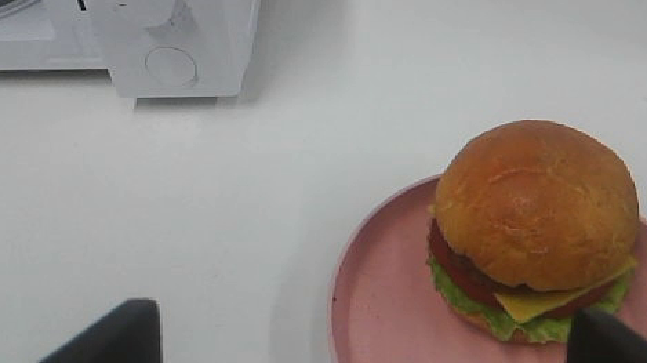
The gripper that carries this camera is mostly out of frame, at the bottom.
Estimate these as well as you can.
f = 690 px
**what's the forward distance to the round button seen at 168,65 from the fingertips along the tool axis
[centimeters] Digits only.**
38.2

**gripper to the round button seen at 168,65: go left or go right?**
left

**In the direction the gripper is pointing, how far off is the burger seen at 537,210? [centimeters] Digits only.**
20.2

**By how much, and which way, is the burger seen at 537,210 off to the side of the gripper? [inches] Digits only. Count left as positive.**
-3.3

